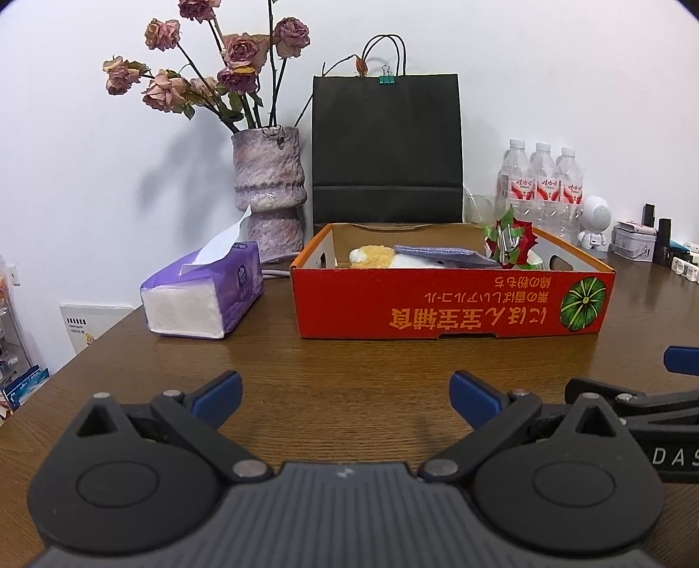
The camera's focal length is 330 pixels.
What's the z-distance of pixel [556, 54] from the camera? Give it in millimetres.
466 millimetres
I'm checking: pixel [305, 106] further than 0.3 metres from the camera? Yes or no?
yes
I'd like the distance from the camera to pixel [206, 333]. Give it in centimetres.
31.1 centimetres
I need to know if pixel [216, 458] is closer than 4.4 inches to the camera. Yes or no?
yes
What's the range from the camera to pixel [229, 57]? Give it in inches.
14.4 inches
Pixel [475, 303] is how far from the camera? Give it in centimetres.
27.7 centimetres
